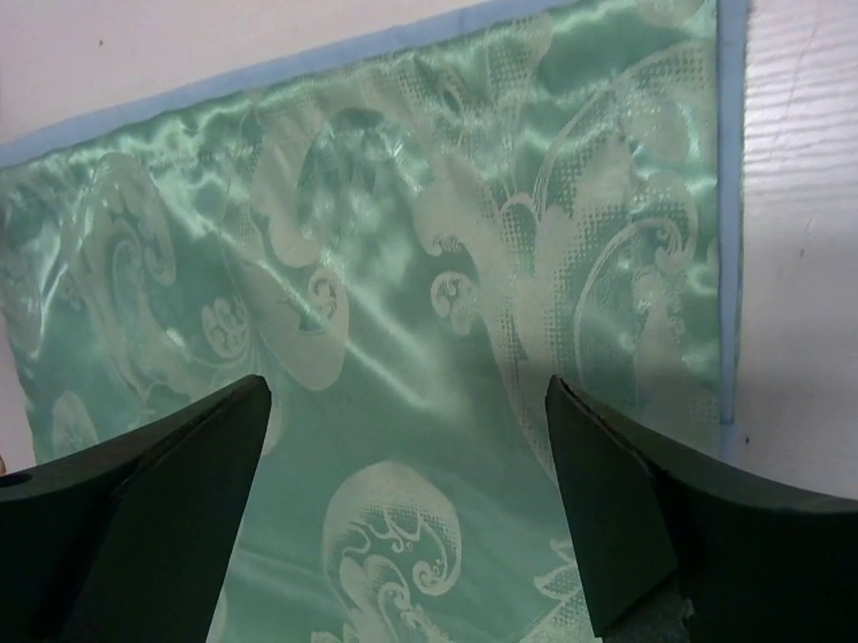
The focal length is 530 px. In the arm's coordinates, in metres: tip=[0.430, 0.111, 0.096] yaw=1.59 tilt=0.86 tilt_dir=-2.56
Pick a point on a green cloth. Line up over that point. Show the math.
Green cloth: pixel (416, 233)
Where the gripper would land: (517, 338)
Error right in the picture ≈ -0.047 m
Error up in the picture ≈ 0.042 m
Picture right, in the arm's axes = (cos(yaw), sin(yaw)) = (cos(1.59), sin(1.59)) = (-0.019, 1.000)
Picture up, in the arm's axes = (-sin(yaw), cos(yaw)) = (-1.000, -0.019)
Move = error right × picture right + error up × picture up = -0.047 × (-0.019, 1.000) + 0.042 × (-1.000, -0.019) = (-0.041, -0.048) m
Goal = tip + move = (0.430, 0.111) + (-0.041, -0.048) = (0.389, 0.063) m
Distance to move = √((-0.041)² + (-0.048)²) = 0.063 m
Already lined up (within 0.02 m)? 0.063 ≥ 0.02, so no
